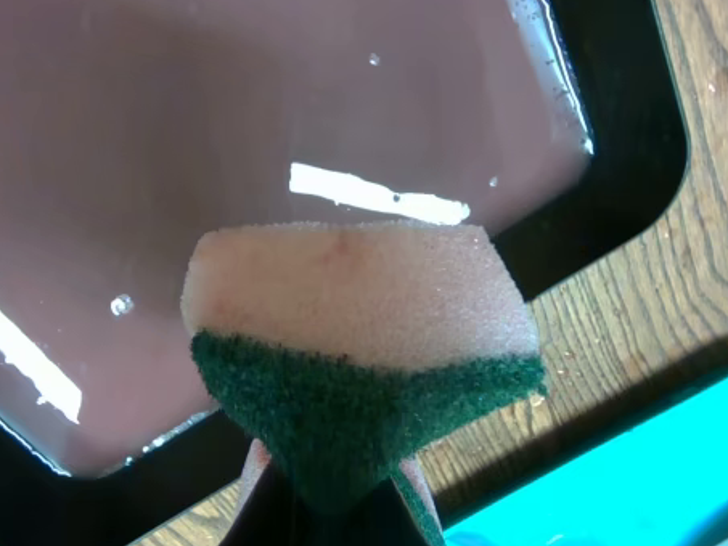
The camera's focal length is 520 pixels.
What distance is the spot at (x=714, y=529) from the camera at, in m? Roughly 0.32 m from the viewpoint.
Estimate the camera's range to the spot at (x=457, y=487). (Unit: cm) I'd say 27 cm.
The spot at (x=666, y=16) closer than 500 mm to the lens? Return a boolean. true
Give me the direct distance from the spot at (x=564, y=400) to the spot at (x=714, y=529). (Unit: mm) Estimated: 157 mm.
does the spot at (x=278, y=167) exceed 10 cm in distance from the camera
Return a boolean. true
